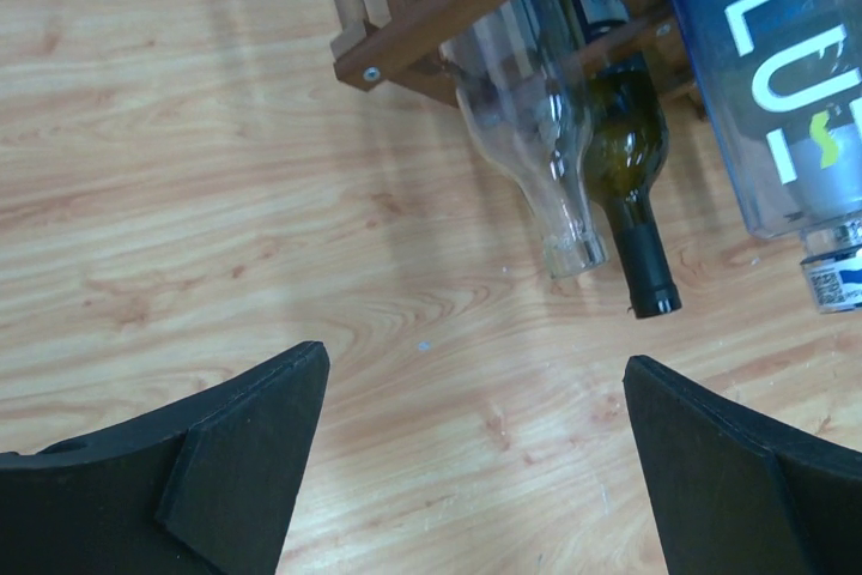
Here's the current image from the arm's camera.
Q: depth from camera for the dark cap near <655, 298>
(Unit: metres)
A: 0.314
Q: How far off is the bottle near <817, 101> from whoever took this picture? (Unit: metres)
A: 0.170
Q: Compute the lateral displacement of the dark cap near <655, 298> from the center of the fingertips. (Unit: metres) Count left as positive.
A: -0.108
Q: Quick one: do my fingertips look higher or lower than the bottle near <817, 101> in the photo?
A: lower
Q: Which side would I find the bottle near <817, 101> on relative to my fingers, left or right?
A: right
